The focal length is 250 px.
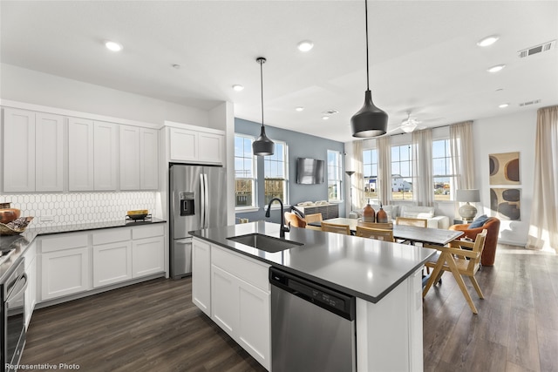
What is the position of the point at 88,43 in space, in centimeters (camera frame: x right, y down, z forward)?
(-198, -149, 255)

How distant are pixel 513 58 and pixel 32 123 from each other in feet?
19.4

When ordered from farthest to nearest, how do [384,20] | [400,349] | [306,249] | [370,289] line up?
1. [384,20]
2. [306,249]
3. [400,349]
4. [370,289]

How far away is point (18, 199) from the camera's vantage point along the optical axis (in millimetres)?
3031

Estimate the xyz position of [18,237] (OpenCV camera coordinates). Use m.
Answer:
(-2.58, 0.51, 2.43)

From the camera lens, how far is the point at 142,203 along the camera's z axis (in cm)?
399

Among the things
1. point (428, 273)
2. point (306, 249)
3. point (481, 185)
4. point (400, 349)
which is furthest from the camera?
point (481, 185)

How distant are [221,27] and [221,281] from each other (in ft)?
7.78

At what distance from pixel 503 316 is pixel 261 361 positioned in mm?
2540

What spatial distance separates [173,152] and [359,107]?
3.52 m

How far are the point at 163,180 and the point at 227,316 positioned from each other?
251cm

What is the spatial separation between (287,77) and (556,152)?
5676 mm

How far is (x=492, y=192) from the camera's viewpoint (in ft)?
18.9

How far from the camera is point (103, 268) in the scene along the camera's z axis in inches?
122

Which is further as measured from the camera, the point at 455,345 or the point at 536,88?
the point at 536,88

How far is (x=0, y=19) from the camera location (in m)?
2.21

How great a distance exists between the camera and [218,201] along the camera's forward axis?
412cm

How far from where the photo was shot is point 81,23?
7.43ft

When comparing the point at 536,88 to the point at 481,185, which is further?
the point at 481,185

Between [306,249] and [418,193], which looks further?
[418,193]

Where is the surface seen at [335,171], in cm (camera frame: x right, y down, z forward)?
(197, -52, 859)

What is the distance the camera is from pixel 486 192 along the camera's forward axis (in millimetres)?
5859

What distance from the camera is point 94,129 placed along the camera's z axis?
3.35 metres
